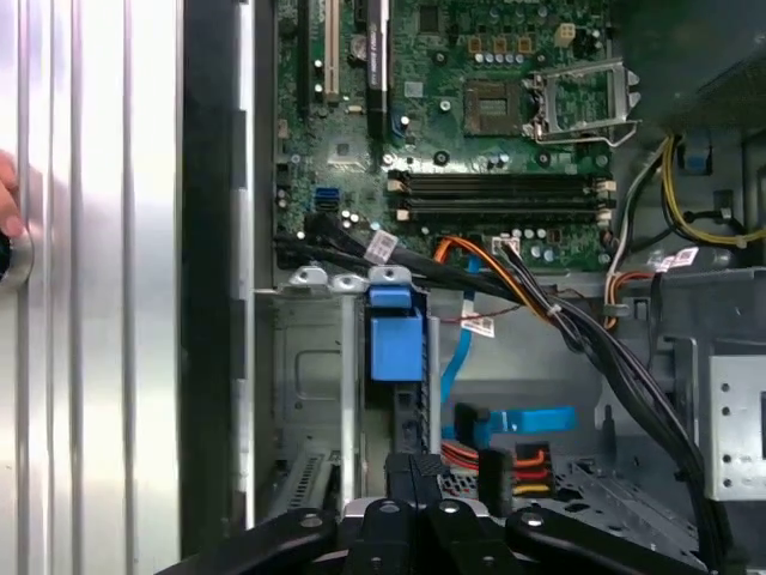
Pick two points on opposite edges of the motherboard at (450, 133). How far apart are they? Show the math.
Real size ≈ 23.6 cm
Opposite edges: (277, 130), (608, 136)
Size in pixels = √((608 − 277)² + (136 − 130)²) = 331 px
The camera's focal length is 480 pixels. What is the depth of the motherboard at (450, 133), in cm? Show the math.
Depth = focal length × real size ÷ size in pixels = 480 × 23.6 ÷ 331 = 34.2 cm
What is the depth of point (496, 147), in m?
0.347
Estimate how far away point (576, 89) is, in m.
0.349
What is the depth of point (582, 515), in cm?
28.0
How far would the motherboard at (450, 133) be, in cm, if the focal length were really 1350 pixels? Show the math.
Depth = focal length × real size ÷ size in pixels = 1350 × 23.6 ÷ 331 = 96.3 cm
